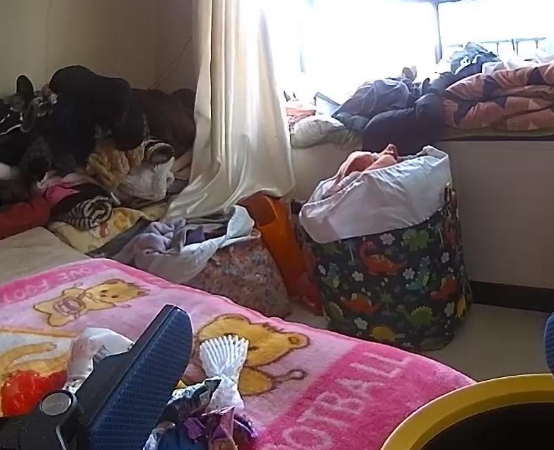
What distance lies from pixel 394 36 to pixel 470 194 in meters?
1.245

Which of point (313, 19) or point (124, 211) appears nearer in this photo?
point (124, 211)

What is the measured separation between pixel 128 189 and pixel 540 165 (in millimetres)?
1665

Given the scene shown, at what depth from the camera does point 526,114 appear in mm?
1264

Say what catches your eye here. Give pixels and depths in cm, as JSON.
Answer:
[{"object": "yellow-rimmed bin", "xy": [394, 442], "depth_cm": 28.4}]

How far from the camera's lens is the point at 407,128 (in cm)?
150.8

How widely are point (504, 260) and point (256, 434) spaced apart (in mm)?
1354

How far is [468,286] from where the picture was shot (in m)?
1.404

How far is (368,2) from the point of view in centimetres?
230.2

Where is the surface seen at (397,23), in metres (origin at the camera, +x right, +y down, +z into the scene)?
(0.650, -1.147, 2.213)

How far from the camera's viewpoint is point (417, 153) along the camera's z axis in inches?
55.85

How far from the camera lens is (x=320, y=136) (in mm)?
1897

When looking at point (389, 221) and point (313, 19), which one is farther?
point (313, 19)

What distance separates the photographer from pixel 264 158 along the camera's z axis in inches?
77.24

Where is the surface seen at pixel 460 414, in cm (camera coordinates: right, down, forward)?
(14.4, 16.2, 31.4)

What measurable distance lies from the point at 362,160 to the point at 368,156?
0.026 m

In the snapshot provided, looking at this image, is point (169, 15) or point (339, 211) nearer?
point (339, 211)

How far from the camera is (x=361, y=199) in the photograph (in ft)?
4.102
